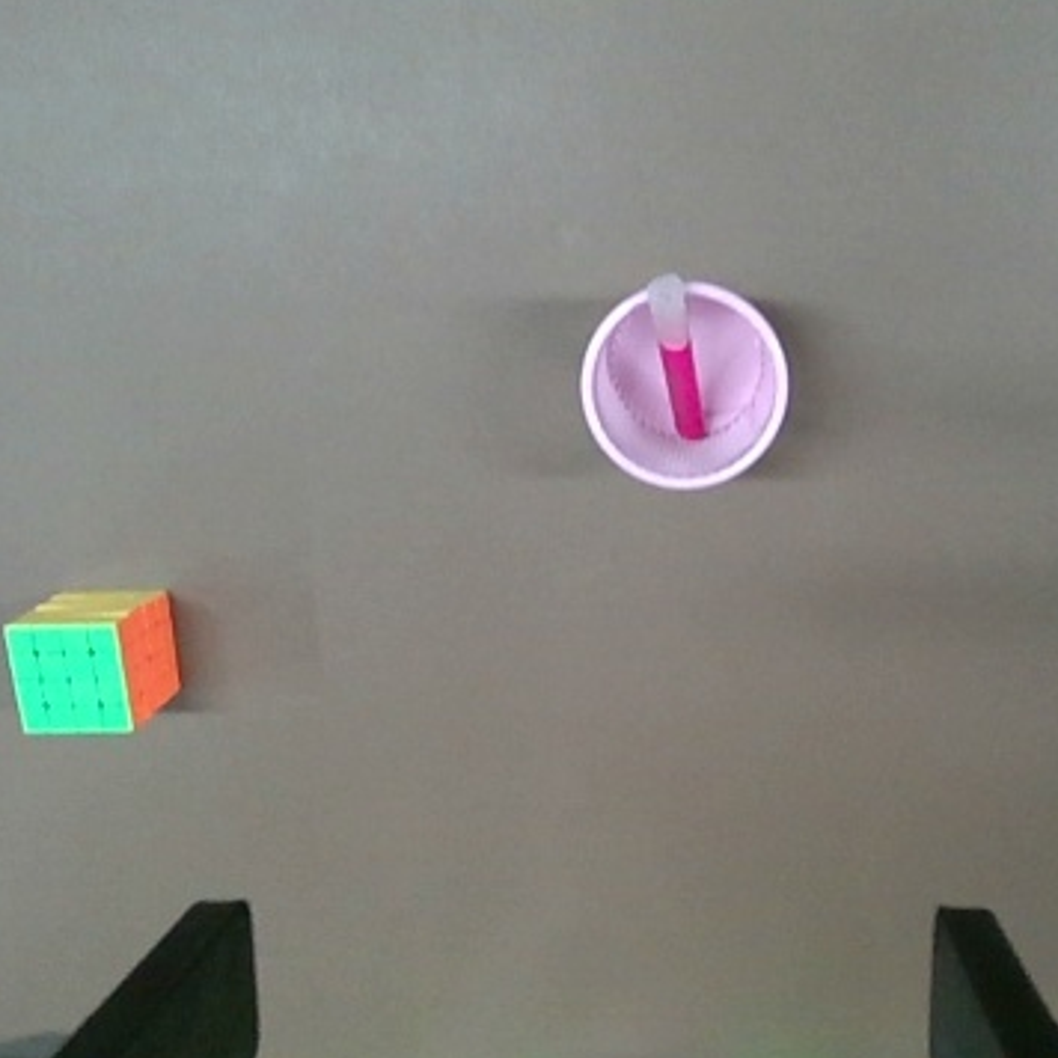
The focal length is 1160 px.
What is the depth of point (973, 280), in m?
0.58
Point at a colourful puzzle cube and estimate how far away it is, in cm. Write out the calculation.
Location: (93, 655)
Edges: (93, 592), (93, 732)
Size in pixels = 732 - 592 = 140 px
Physical size ~ 7.4 cm
Depth = focal length * physical size / size in pixels = 1160 * 7.4 / 140 = 61.3 cm
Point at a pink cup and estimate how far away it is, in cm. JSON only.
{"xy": [640, 453], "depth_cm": 53.4}
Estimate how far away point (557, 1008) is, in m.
0.69
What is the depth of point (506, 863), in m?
0.67
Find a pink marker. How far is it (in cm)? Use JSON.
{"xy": [667, 292], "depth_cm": 48.0}
